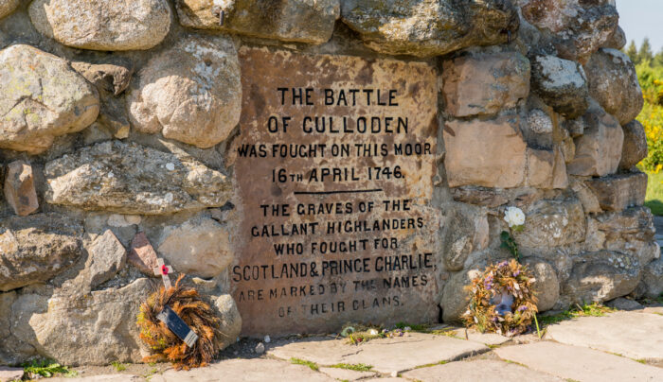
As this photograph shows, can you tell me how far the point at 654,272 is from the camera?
12.7ft

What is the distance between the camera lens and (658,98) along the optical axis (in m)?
13.0

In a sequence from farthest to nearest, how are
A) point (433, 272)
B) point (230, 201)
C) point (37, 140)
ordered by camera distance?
point (433, 272)
point (230, 201)
point (37, 140)

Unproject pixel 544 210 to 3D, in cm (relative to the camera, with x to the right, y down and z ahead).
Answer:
(112, 10, 352)

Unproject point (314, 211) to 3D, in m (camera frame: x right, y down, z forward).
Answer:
(-0.08, 0.10, 3.15)

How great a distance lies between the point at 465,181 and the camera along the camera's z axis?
339 cm

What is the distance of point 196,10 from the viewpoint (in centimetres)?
260

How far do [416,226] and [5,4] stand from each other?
2.06 meters

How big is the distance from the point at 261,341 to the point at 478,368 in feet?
3.16

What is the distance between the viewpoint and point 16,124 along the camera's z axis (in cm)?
235

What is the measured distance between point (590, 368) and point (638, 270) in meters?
1.35

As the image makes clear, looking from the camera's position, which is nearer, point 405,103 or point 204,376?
point 204,376

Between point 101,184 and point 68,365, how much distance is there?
2.26ft

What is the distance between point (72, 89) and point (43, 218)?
1.62 ft

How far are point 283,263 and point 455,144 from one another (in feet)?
3.51

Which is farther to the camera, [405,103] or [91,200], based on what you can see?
[405,103]

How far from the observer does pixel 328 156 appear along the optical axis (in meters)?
3.16

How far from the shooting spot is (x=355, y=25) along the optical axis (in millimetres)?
2957

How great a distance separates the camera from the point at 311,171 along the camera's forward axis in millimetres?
3127

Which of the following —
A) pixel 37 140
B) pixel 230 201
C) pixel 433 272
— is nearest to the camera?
pixel 37 140

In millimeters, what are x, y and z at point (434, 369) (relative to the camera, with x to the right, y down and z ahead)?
(407, 707, 2637)

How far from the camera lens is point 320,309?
3162mm

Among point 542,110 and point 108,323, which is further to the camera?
point 542,110
